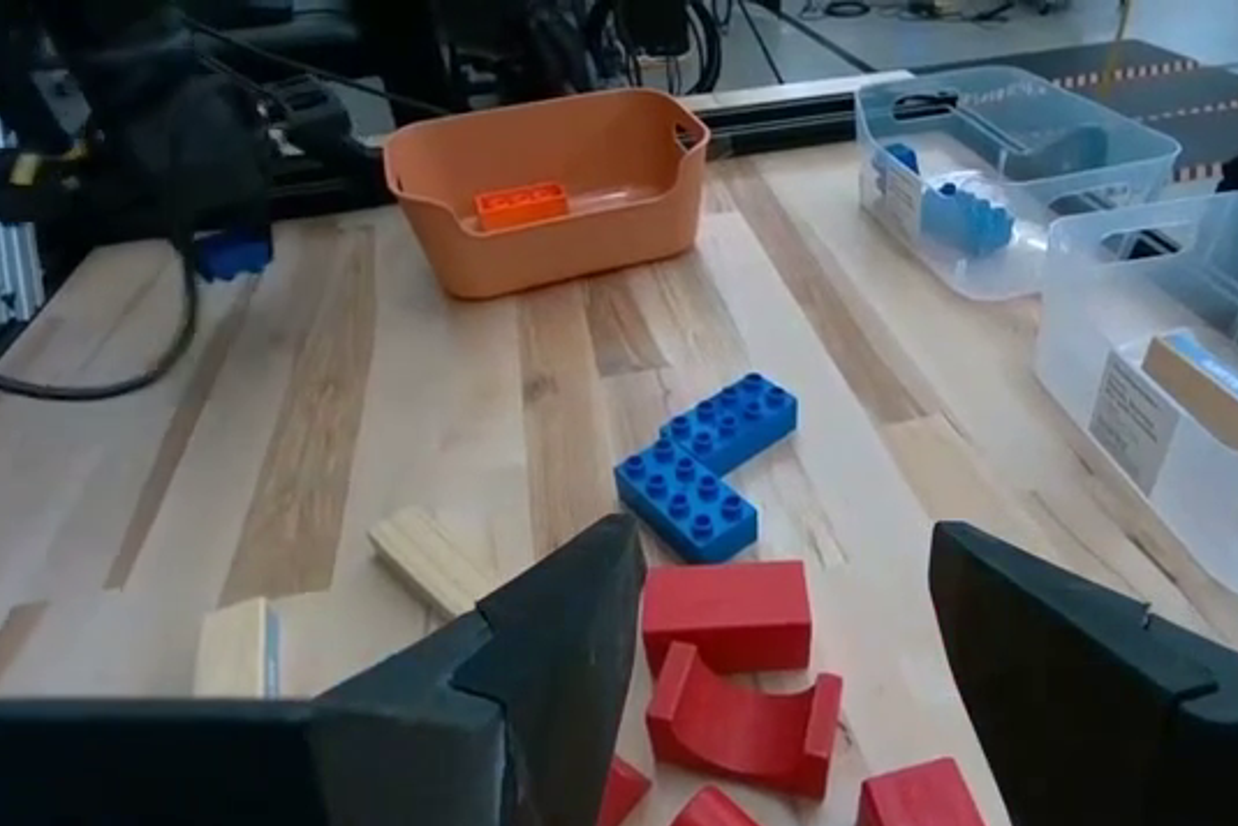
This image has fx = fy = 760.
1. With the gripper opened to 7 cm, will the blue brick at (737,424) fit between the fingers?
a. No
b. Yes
b
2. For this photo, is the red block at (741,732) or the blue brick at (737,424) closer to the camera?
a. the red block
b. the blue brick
a
